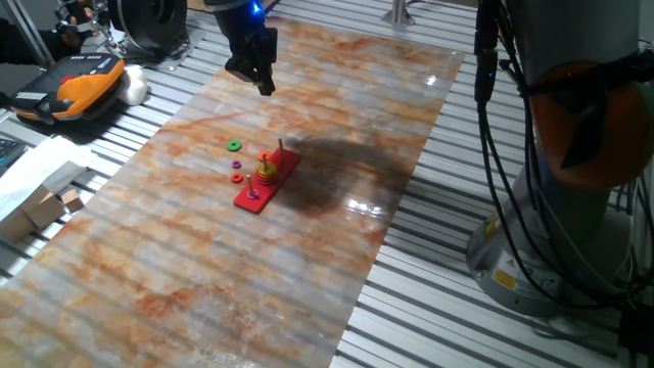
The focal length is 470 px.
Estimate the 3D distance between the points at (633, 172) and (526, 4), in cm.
19.8
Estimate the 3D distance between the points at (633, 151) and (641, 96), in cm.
5.3
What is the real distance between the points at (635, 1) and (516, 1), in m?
0.102
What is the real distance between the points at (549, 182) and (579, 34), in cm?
16.4
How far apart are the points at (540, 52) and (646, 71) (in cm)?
9.6
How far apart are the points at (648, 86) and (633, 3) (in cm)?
7.9
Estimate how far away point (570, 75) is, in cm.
46.3
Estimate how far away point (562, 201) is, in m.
0.536
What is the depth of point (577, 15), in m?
0.441
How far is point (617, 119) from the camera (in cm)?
45.5
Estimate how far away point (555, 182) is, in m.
0.521
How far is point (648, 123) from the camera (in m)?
0.456
